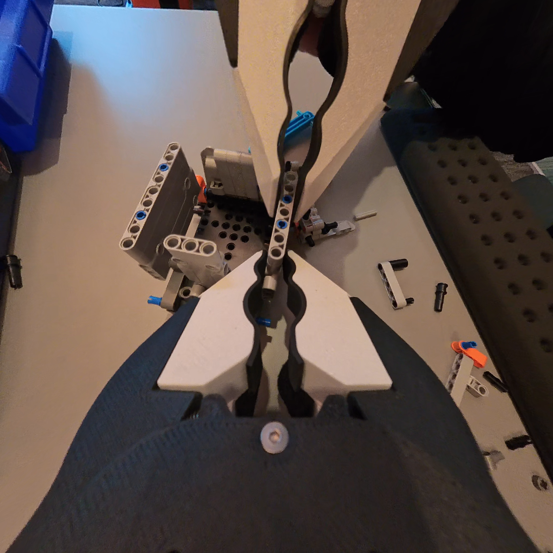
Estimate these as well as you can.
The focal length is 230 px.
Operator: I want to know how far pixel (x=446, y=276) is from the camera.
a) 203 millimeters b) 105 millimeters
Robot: a
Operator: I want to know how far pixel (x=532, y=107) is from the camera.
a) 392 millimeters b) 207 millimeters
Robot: b
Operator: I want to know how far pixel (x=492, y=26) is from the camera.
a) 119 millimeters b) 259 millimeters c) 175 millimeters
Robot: c
